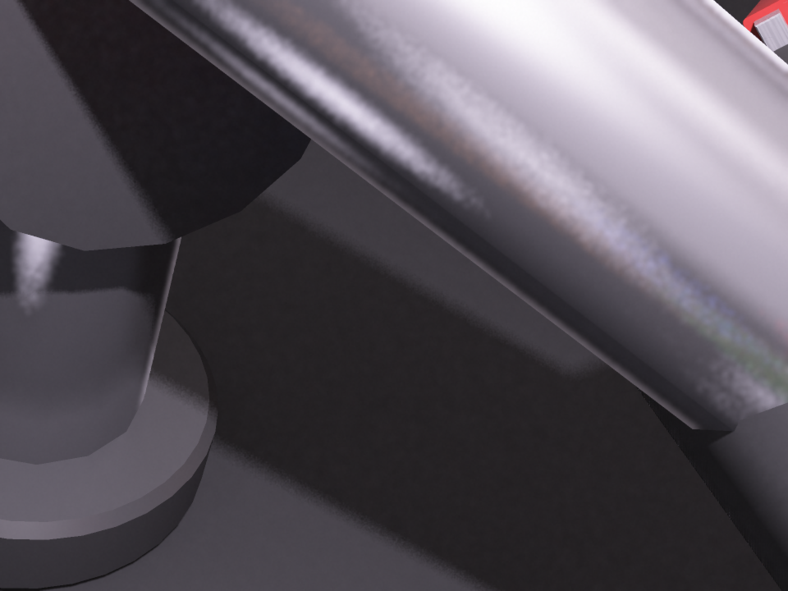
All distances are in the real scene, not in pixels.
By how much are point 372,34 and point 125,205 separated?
119 millimetres

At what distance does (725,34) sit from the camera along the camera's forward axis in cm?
27.0

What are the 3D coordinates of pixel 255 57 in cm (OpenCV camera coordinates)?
(-2.8, -4.8, 25.9)

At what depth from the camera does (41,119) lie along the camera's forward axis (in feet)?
1.024

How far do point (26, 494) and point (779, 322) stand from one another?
10.10 inches

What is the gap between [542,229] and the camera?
26.6 centimetres

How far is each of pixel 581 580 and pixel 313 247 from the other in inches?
7.92

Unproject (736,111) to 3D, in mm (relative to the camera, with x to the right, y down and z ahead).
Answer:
(69, -37, 262)

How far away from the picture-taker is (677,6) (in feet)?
0.861

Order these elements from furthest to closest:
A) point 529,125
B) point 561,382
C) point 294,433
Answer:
point 561,382 → point 294,433 → point 529,125

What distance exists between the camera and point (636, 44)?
0.836ft

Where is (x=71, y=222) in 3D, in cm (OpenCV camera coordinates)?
(-8.4, -1.9, 33.9)

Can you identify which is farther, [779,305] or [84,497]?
[84,497]

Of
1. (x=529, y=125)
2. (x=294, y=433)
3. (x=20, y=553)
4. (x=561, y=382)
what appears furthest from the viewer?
(x=561, y=382)

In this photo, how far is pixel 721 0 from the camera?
944mm

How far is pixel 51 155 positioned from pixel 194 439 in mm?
161

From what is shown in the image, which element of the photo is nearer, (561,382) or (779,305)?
(779,305)

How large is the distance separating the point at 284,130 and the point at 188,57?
0.040 meters

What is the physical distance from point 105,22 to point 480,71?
0.099 meters

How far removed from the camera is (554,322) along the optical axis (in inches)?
11.65

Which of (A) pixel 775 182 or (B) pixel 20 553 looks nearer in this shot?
(A) pixel 775 182

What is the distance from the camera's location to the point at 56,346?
394 mm

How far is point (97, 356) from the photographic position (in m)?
0.406
